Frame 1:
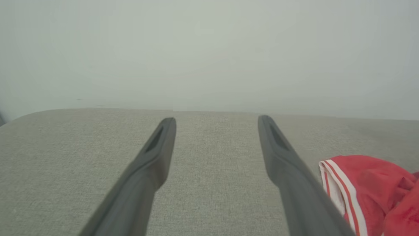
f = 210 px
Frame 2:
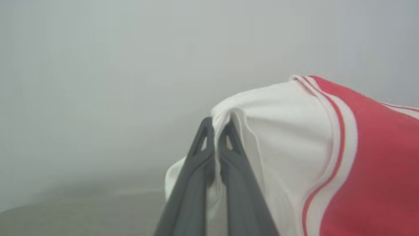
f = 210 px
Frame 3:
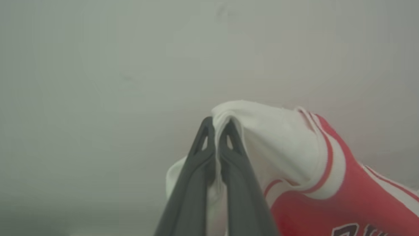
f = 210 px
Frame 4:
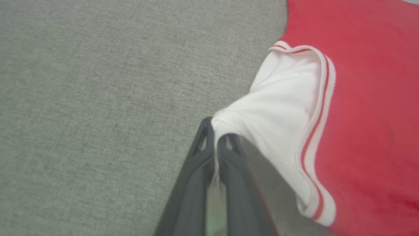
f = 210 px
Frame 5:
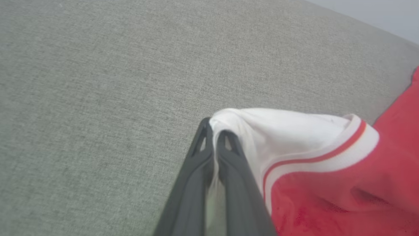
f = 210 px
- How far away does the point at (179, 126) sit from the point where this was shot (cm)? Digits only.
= 17
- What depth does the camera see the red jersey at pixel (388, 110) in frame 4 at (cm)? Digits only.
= 18
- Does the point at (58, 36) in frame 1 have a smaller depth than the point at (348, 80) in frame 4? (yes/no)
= No
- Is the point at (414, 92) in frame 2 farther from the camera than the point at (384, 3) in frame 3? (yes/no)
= Yes
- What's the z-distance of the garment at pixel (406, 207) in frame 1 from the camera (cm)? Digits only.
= 17
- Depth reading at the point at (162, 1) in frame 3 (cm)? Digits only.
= 23
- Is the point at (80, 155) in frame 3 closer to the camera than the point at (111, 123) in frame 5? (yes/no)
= No
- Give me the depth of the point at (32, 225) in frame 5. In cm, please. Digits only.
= 13
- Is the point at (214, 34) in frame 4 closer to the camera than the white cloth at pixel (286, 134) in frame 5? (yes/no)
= No
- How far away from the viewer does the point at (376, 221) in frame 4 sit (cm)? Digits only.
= 14
